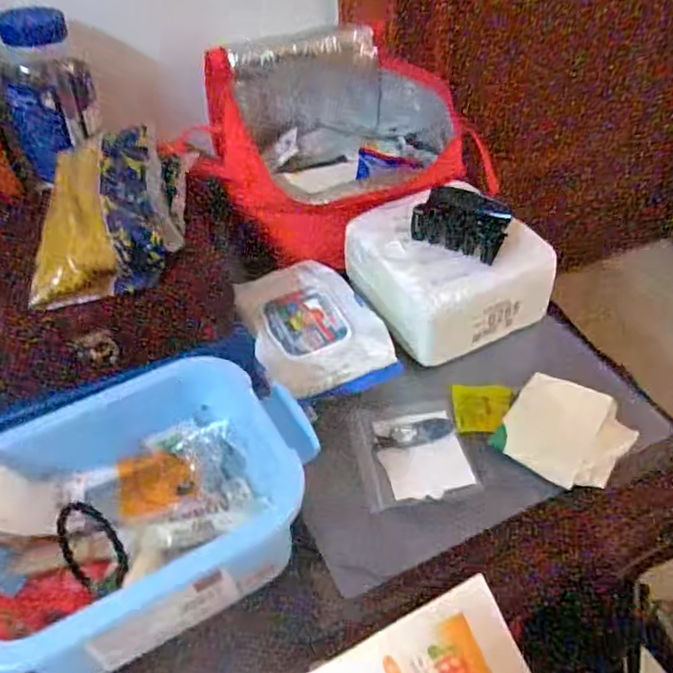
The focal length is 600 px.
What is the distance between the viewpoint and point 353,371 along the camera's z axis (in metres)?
0.479

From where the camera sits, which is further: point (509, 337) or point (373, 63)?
point (373, 63)

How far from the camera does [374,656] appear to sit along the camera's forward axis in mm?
386

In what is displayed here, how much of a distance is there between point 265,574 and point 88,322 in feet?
0.754

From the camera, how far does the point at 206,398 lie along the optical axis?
436mm

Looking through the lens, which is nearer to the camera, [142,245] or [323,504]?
[323,504]

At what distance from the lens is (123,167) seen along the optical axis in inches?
20.08

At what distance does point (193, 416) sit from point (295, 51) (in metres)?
0.439

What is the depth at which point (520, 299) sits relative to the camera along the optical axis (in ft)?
1.733

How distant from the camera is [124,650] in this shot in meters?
0.352

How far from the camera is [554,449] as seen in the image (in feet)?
1.458

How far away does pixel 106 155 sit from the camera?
0.512 meters

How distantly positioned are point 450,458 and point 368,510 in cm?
7.9

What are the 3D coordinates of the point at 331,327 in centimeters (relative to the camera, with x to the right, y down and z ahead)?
(-0.5, -0.8, 52.6)

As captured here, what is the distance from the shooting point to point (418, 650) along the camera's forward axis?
39.4 cm

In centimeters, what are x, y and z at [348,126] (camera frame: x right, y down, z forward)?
(1.4, -25.4, 72.4)

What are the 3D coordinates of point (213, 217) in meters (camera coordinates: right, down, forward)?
(-0.114, -0.110, 0.553)

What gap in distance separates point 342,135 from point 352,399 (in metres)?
0.377

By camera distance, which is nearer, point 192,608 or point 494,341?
point 192,608

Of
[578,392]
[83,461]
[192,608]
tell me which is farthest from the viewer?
[578,392]

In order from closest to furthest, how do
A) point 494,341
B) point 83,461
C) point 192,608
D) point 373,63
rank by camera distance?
point 192,608 → point 83,461 → point 494,341 → point 373,63

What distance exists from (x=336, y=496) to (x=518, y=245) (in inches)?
10.30

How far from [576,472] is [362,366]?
0.176 meters
